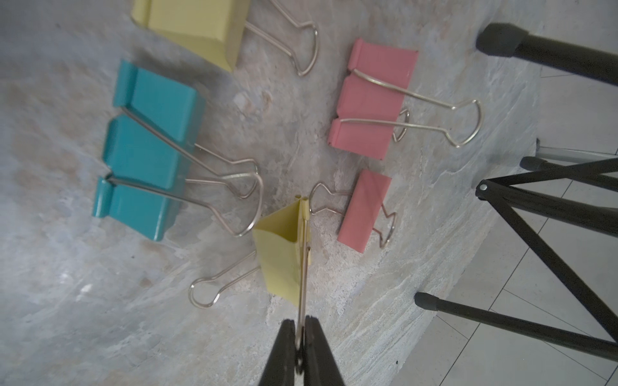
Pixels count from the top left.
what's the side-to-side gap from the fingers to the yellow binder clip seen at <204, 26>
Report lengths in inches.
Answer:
1.1 in left.
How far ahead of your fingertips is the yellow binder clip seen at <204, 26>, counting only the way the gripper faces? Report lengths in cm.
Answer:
1.6 cm.
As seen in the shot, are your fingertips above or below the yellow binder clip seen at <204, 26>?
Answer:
Below.
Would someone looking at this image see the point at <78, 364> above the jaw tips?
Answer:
No.
